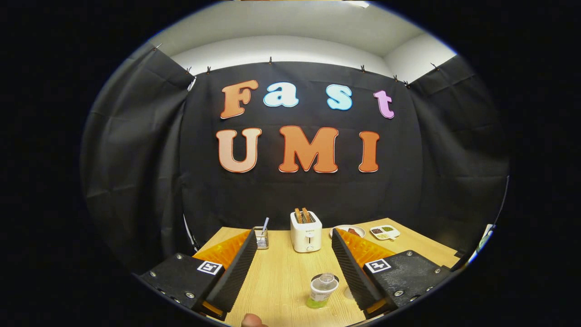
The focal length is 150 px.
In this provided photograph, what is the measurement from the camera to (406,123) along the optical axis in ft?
2.92

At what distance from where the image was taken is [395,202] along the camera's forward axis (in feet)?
2.88

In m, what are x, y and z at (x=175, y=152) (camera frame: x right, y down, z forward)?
(-0.717, -0.118, 0.683)

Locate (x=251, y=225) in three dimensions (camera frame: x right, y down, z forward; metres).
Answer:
(-0.256, 0.381, 0.806)

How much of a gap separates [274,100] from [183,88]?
0.75 m

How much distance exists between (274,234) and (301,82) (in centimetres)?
105.5

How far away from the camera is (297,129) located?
819mm

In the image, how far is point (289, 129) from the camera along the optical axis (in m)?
0.82

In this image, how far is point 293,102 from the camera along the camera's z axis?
822 mm

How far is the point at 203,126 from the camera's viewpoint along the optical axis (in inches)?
30.42

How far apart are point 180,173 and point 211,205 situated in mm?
302

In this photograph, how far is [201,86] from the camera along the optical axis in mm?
761

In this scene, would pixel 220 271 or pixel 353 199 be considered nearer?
pixel 220 271

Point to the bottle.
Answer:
(321, 290)

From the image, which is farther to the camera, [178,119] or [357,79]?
[357,79]

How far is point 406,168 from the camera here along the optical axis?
2.894ft

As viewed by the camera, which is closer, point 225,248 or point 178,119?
point 225,248

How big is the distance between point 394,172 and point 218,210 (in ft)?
3.95
